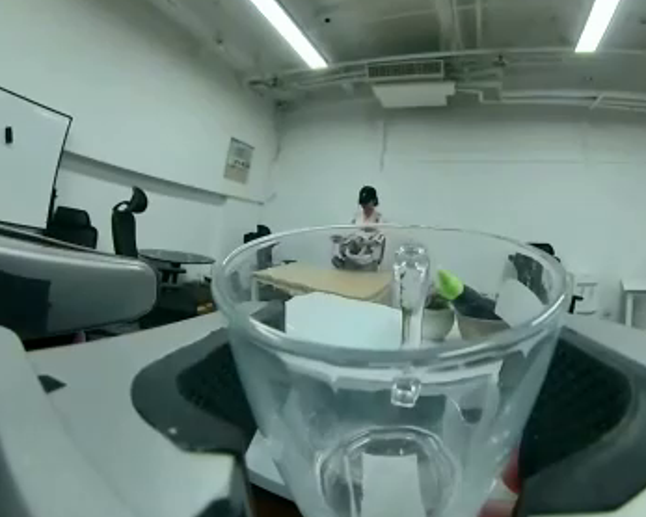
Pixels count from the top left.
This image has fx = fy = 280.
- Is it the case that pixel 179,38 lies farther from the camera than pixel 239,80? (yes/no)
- No.
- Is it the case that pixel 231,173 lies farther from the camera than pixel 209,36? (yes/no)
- Yes.
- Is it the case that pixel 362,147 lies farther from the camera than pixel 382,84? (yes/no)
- Yes.
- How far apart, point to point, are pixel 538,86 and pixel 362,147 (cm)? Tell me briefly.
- About 256 centimeters.
